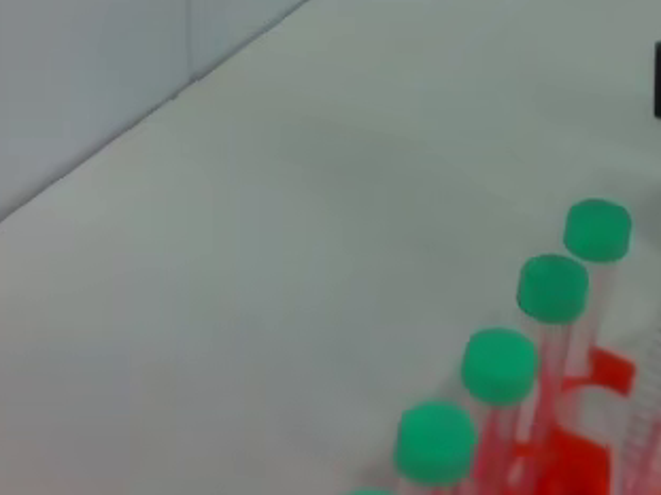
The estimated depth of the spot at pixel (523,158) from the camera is 63 centimetres.
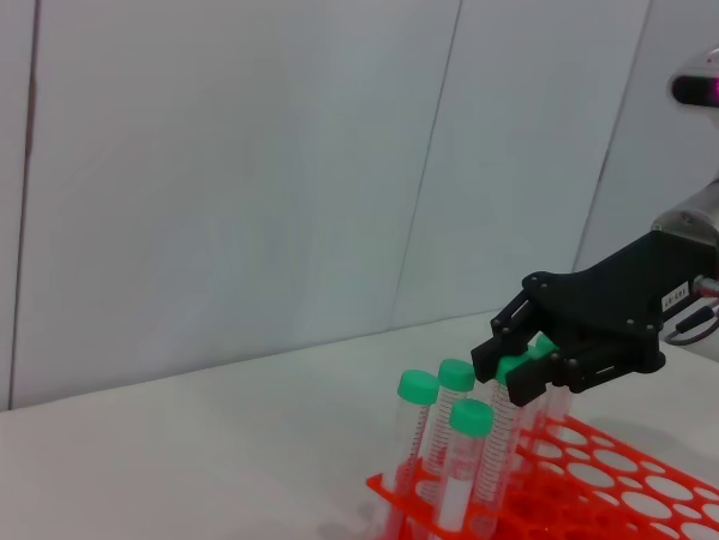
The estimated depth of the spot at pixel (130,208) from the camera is 53 centimetres.
